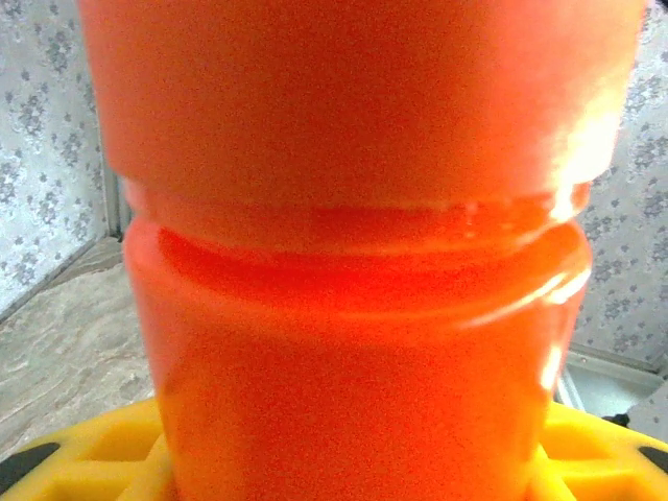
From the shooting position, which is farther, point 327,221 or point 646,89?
point 646,89

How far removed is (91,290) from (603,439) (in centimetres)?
65.7

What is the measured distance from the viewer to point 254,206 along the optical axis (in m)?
0.04

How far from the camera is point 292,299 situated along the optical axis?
4.5cm

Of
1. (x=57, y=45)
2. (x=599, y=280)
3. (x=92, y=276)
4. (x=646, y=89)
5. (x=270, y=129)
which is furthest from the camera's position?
(x=599, y=280)

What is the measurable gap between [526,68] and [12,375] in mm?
593

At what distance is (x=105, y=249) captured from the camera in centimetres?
66.1

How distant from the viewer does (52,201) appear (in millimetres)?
561

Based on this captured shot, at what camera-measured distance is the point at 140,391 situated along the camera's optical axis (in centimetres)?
48.2

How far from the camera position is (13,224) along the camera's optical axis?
1.650 ft

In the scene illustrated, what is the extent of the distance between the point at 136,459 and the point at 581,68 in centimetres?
8.5

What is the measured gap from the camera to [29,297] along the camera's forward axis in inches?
21.63

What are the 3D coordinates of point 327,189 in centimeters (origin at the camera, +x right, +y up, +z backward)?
(-0.1, 0.6, -4.3)

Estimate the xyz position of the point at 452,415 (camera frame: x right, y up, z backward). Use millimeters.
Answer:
(14, -20, -49)

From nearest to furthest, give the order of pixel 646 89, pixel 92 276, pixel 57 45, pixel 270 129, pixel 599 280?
pixel 270 129 < pixel 57 45 < pixel 646 89 < pixel 92 276 < pixel 599 280

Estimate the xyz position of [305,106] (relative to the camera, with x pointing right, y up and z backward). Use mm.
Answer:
(-3, 14, -40)

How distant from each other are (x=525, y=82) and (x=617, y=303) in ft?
2.68

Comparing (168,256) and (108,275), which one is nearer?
(168,256)

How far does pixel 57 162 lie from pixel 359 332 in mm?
648

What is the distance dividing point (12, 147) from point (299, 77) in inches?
22.91

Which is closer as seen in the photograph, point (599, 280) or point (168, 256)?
point (168, 256)

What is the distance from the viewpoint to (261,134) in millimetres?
41

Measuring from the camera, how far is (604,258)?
66.4 centimetres
